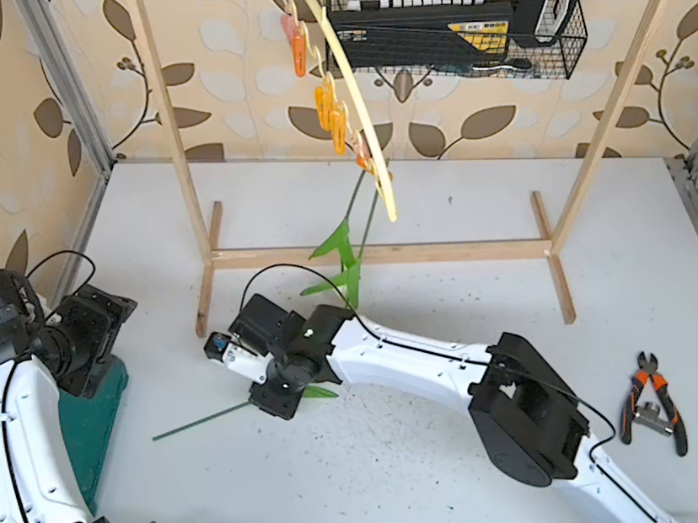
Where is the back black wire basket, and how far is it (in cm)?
(450, 6), 85.1 cm
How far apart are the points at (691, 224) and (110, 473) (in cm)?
104.9
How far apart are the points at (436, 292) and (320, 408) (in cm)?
27.0
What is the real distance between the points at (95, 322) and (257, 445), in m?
0.316
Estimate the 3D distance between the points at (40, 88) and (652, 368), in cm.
110.2
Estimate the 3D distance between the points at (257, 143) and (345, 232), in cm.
41.4
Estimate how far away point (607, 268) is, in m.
1.076
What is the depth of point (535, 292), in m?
1.034
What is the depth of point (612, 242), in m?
1.097
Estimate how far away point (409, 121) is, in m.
1.195
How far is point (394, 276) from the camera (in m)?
1.061
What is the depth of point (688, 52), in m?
1.069
